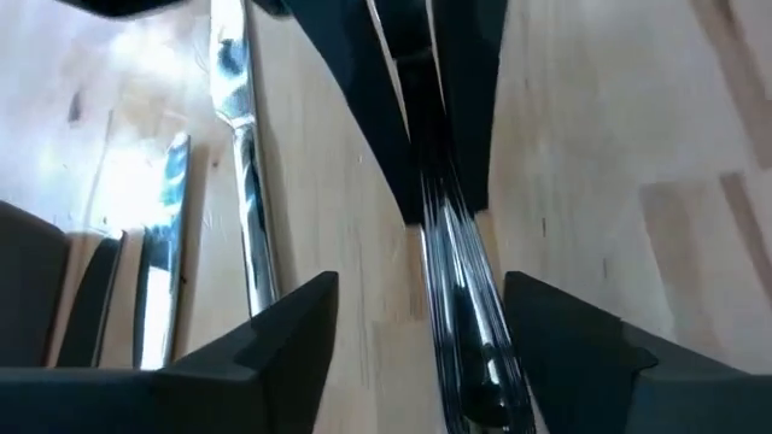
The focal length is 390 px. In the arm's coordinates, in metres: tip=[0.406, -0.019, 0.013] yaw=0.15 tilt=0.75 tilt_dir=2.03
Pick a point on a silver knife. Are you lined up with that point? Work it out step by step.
Silver knife: pixel (229, 56)
Spot straight below the gripper: (436, 298)
Offset right in the image ≈ -0.092 m
Offset up in the image ≈ 0.117 m
Image right, in the arm's axes = (cos(yaw), sin(yaw)) = (cos(0.15), sin(0.15)) = (0.989, 0.149)
Image up, in the arm's axes = (-sin(yaw), cos(yaw)) = (-0.149, 0.989)
Move = offset right × image right + offset up × image up = -0.092 × (0.989, 0.149) + 0.117 × (-0.149, 0.989) = (-0.108, 0.102) m
Target = tip + move = (0.406, -0.019) + (-0.108, 0.102) = (0.298, 0.083) m
Distance to move = √((-0.108)² + 0.102²) = 0.149 m
Lined up (within 0.02 m)? 0.149 ≥ 0.02, so no
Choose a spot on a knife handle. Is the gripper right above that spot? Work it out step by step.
Knife handle: pixel (250, 179)
Spot straight below the gripper: (436, 298)
Offset right in the image ≈ -0.072 m
Offset up in the image ≈ 0.050 m
Image right, in the arm's axes = (cos(yaw), sin(yaw)) = (cos(0.15), sin(0.15)) = (0.989, 0.149)
Image up, in the arm's axes = (-sin(yaw), cos(yaw)) = (-0.149, 0.989)
Move = offset right × image right + offset up × image up = -0.072 × (0.989, 0.149) + 0.050 × (-0.149, 0.989) = (-0.079, 0.039) m
Target = tip + move = (0.406, -0.019) + (-0.079, 0.039) = (0.327, 0.020) m
Distance to move = √((-0.079)² + 0.039²) = 0.088 m
Lined up (within 0.02 m)? 0.088 ≥ 0.02, so no
